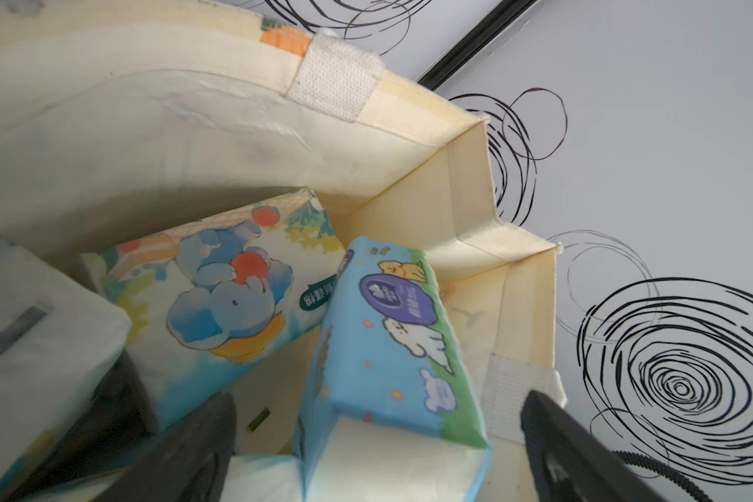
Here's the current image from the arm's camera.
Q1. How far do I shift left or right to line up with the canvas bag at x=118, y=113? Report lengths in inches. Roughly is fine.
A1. For the fingers to line up with the canvas bag at x=118, y=113, the hand should shift 4 inches left.

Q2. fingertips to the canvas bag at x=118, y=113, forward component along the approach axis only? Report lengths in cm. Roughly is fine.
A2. The approach-axis offset between the TCP and the canvas bag at x=118, y=113 is 5 centimetres.

